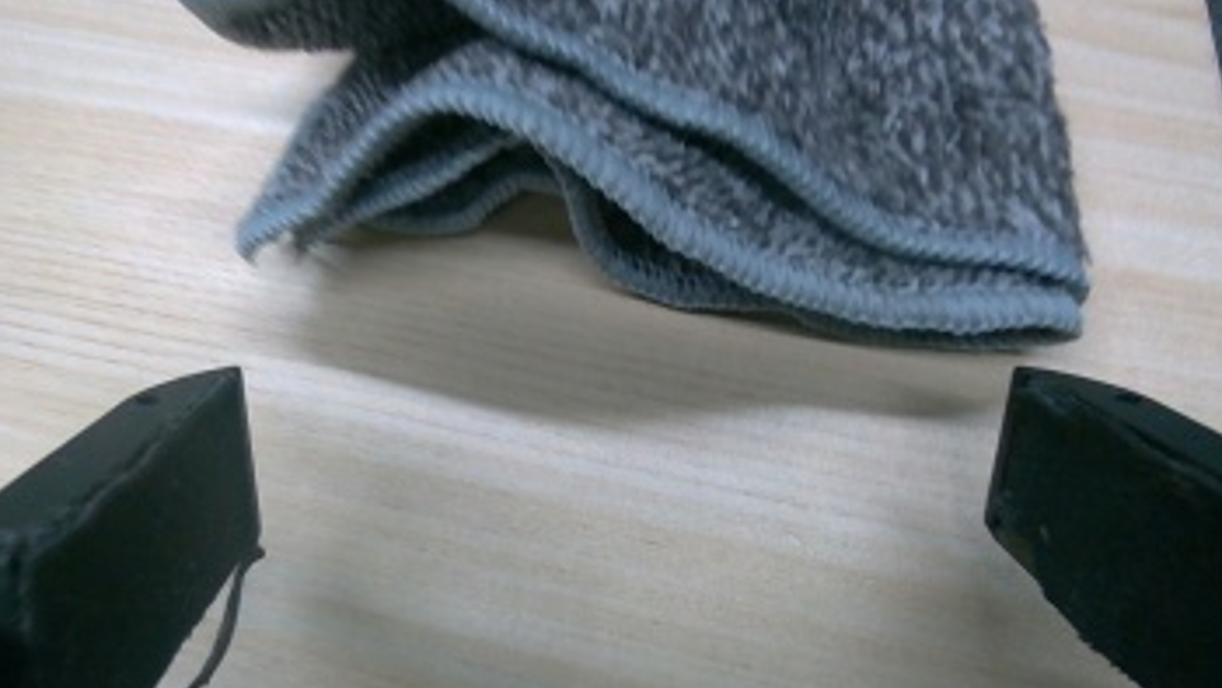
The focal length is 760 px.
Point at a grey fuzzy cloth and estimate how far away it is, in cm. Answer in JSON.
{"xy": [762, 85], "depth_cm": 10.0}
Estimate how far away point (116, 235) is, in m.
0.13
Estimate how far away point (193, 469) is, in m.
0.07
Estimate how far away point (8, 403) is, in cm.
12.1
